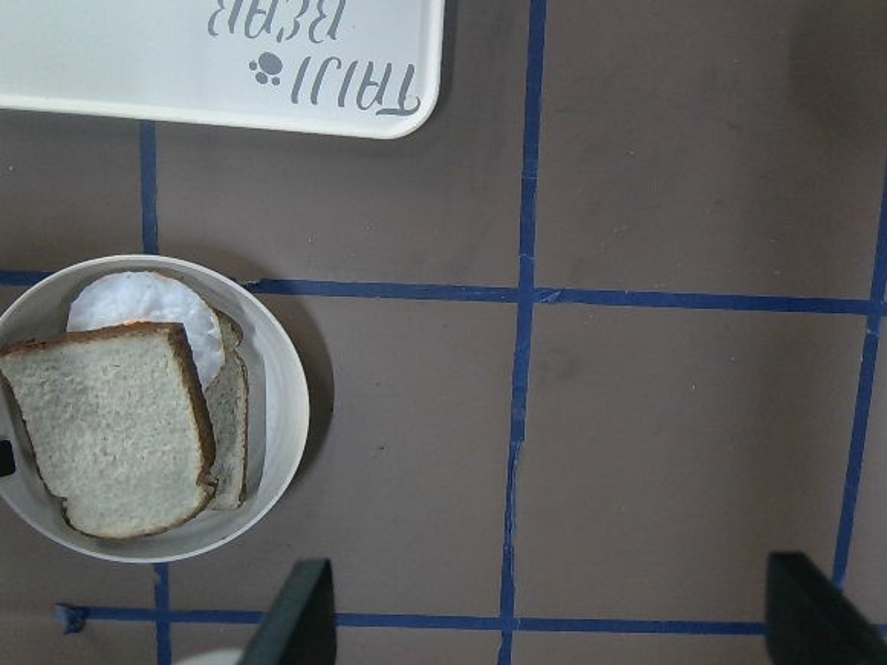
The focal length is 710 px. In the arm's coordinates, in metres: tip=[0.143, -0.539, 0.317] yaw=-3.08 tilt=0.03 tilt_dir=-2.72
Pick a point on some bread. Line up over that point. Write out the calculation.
Bread: pixel (110, 398)
Where the gripper would land: (499, 353)
Error right in the picture ≈ -0.237 m
Error up in the picture ≈ -0.014 m
Picture right, in the arm's axes = (cos(yaw), sin(yaw)) = (cos(-3.08), sin(-3.08)) = (-0.998, -0.062)
Picture up, in the arm's axes = (-sin(yaw), cos(yaw)) = (0.062, -0.998)
Move = error right × picture right + error up × picture up = -0.237 × (-0.998, -0.062) + (-0.014) × (0.062, -0.998) = (0.236, 0.029) m
Goal = tip + move = (0.143, -0.539) + (0.236, 0.029) = (0.379, -0.510) m
Length of the move = √(0.236² + 0.029²) = 0.238 m
Lined up already (within 0.02 m)? 0.238 ≥ 0.02, so no
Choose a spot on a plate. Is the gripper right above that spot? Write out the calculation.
Plate: pixel (38, 314)
Where the gripper would land: (499, 353)
Error right in the picture ≈ -0.294 m
Error up in the picture ≈ 0.035 m
Picture right, in the arm's axes = (cos(yaw), sin(yaw)) = (cos(-3.08), sin(-3.08)) = (-0.998, -0.062)
Picture up, in the arm's axes = (-sin(yaw), cos(yaw)) = (0.062, -0.998)
Move = error right × picture right + error up × picture up = -0.294 × (-0.998, -0.062) + 0.035 × (0.062, -0.998) = (0.296, -0.017) m
Goal = tip + move = (0.143, -0.539) + (0.296, -0.017) = (0.439, -0.556) m
Length of the move = √(0.296² + (-0.017)²) = 0.296 m
Lined up (within 0.02 m)? 0.296 ≥ 0.02, so no
